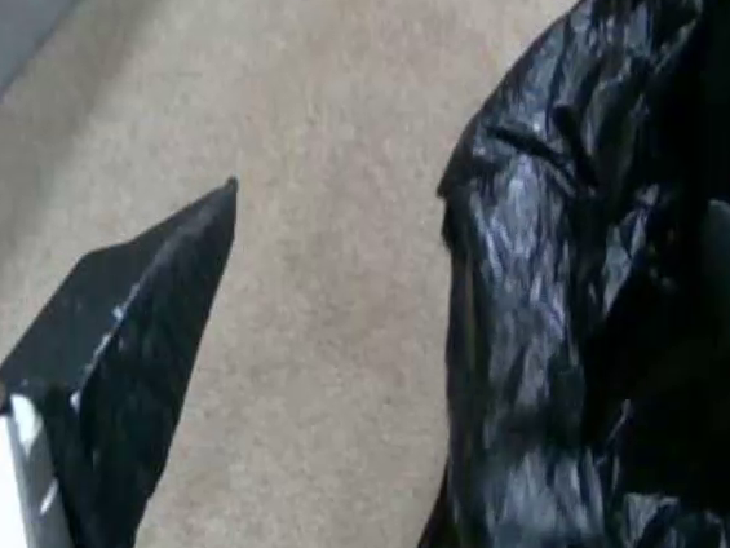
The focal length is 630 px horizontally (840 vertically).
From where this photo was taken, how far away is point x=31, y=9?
0.460 metres.

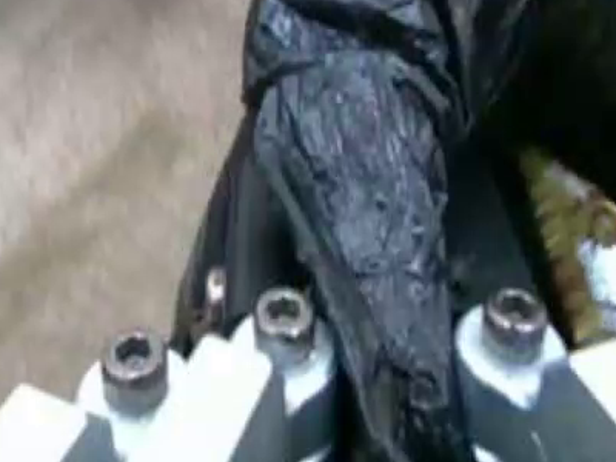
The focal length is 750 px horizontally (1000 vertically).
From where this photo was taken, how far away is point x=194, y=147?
0.618 metres.

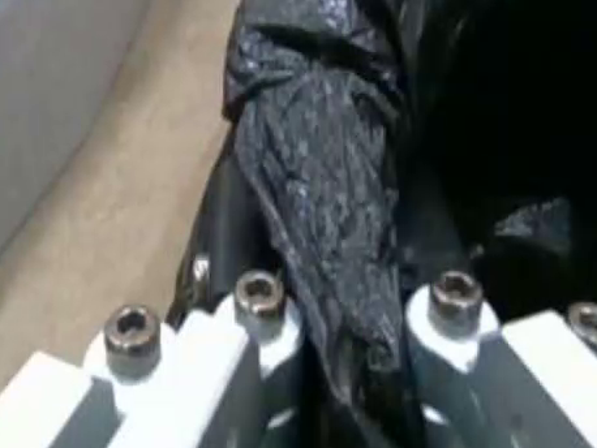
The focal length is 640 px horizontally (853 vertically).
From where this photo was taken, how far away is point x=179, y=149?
0.651 metres.

